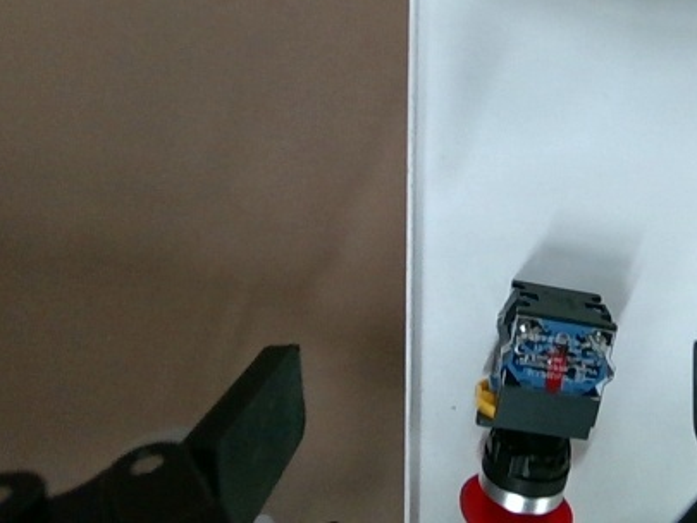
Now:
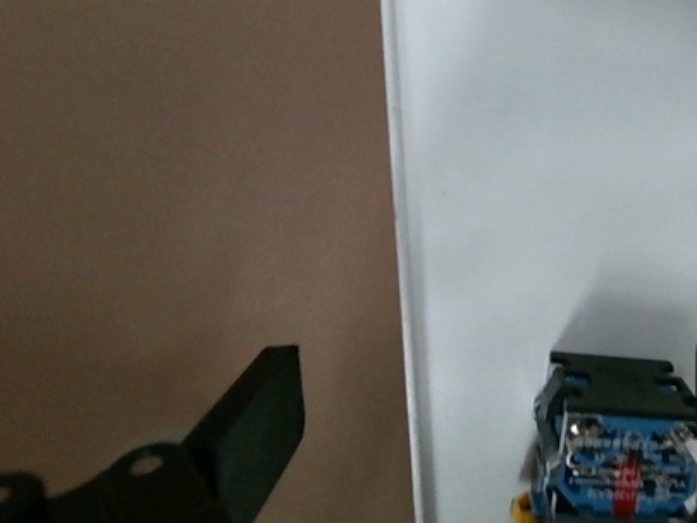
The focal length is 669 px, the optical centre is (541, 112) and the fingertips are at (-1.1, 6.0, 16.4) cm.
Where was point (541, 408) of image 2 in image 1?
[501, 317]
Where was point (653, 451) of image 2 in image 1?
[575, 347]
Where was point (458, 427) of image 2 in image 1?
[441, 328]
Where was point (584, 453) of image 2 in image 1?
[527, 344]
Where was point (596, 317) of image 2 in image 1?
[547, 257]
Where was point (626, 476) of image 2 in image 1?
[556, 363]
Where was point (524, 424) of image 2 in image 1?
[489, 330]
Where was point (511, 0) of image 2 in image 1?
[508, 26]
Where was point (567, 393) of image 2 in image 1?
[519, 303]
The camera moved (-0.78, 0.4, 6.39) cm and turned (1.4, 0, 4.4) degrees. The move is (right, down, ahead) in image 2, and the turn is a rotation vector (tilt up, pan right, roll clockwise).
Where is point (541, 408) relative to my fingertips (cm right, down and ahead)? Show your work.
Match in image 1: (501, 317)
Lens distortion: small
Corrected for the turn = (501, 317) rotated by (-1.4, 0, -4.4) degrees = (517, 337)
Shift in y = 337 − 408 = -71 px
Pixels from centre = 337 − 112 = 225 px
Depth = (focal length × move down − pixels from centre × move ahead) ÷ shift = (669 × 0.4 − 225 × 6.39) ÷ (-71) = (267.6 − 1437.75) ÷ (-71) = -1170.15 ÷ (-71) = 16.5 cm
Right of the camera = (x − centre x) × depth ÷ focal length = (541 − 541) × 16.5 ÷ 669 = 0.0 cm
Down from the camera = (y − centre y) × depth ÷ focal length = (408 − 112) × 16.5 ÷ 669 = 7.3 cm
From the fingertips = (right, down, depth) − fingertips = (0.0, 7.3, 16.5) − (-1.1, 6.0, 16.4) = (1.1, 1.3, 0.1) cm
Between the fingers? maybe
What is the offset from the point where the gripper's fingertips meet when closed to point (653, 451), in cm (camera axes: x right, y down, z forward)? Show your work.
Match in image 1: (575, 347)
Lens distortion: small
Corrected for the turn = (575, 347) rotated by (-1.4, 0, -4.4) degrees = (594, 362)
Shift in y = 362 − 451 = -89 px
Pixels from centre = 362 − 112 = 250 px
Depth = (focal length × move down − pixels from centre × move ahead) ÷ shift = (669 × 0.4 − 250 × 6.39) ÷ (-89) = (267.6 − 1597.5) ÷ (-89) = -1329.9 ÷ (-89) = 14.9 cm
Right of the camera = (x − centre x) × depth ÷ focal length = (653 − 541) × 14.9 ÷ 669 = 2.5 cm
Down from the camera = (y − centre y) × depth ÷ focal length = (451 − 112) × 14.9 ÷ 669 = 7.6 cm
From the fingertips = (right, down, depth) − fingertips = (2.5, 7.6, 14.9) − (-1.1, 6.0, 16.4) = (3.6, 1.6, -1.5) cm
Between the fingers? maybe
